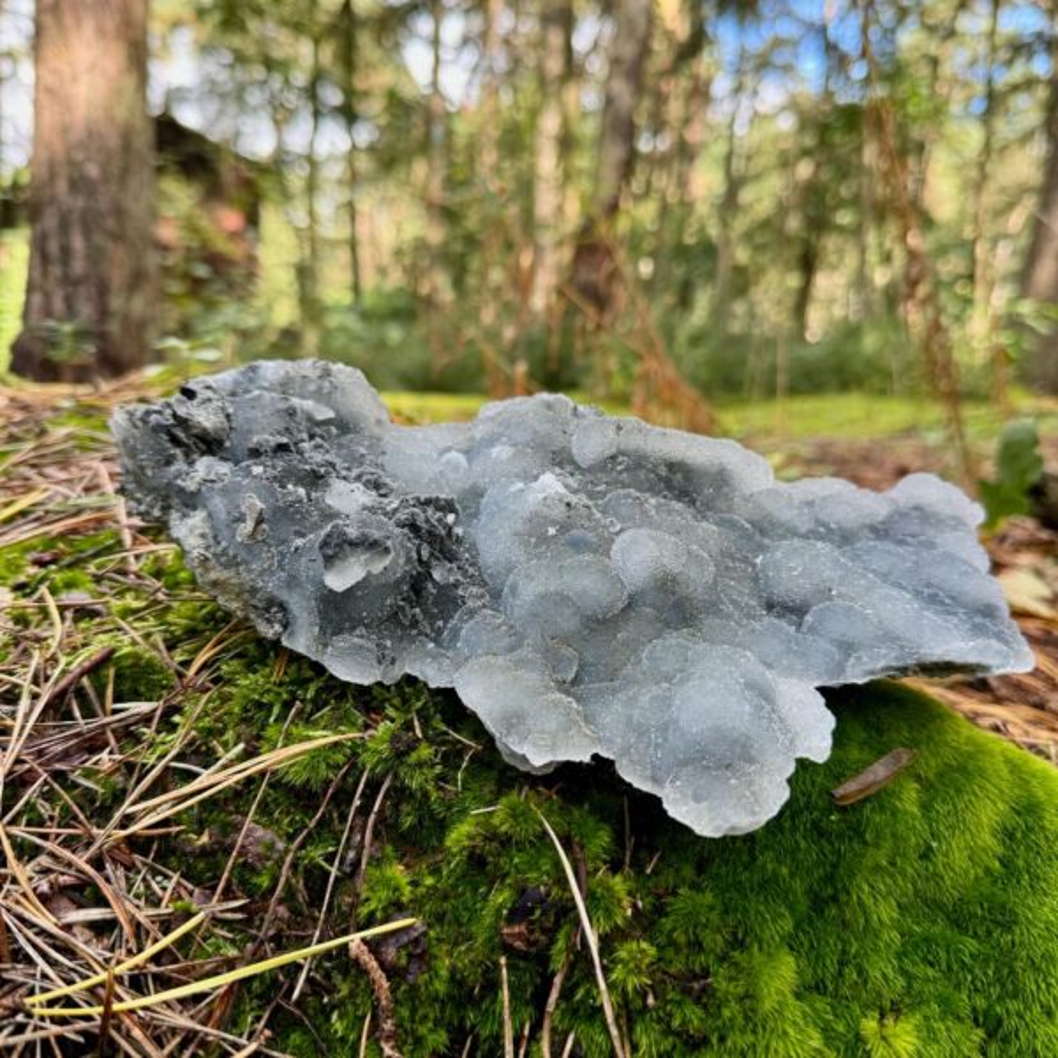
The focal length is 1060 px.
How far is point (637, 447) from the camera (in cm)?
16.4
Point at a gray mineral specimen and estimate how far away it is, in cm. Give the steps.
Location: (565, 573)
Endpoints: (127, 475), (1030, 665)
Apparent size = sqrt((1030 - 127)^2 + (665 - 475)^2) = 923 px
Actual size: about 13.0 cm
Depth = focal length * actual size / apparent size = 1060 * 13.0 / 923 = 14.9 cm
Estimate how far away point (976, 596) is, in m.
0.15
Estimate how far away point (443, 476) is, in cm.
16.3
